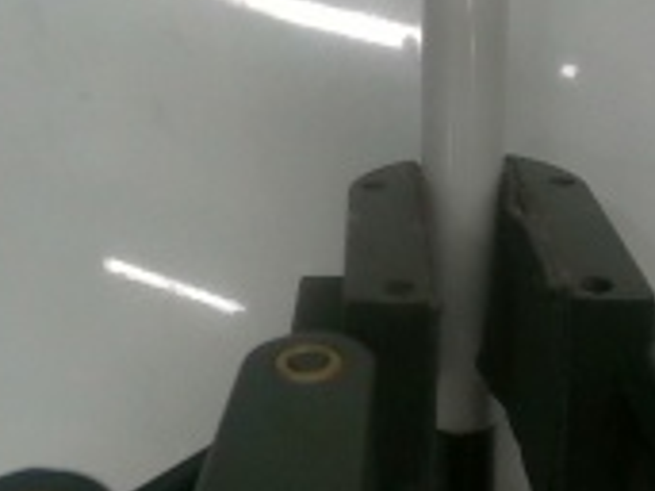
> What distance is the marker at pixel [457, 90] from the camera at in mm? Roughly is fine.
90 millimeters.
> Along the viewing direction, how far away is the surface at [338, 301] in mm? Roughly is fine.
84 millimeters.
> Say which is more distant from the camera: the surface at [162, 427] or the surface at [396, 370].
The surface at [162, 427].
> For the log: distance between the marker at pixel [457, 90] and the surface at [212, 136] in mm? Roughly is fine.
48 millimeters.
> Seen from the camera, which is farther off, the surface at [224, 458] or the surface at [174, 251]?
The surface at [174, 251].
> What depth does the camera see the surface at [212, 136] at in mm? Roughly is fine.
127 millimeters.
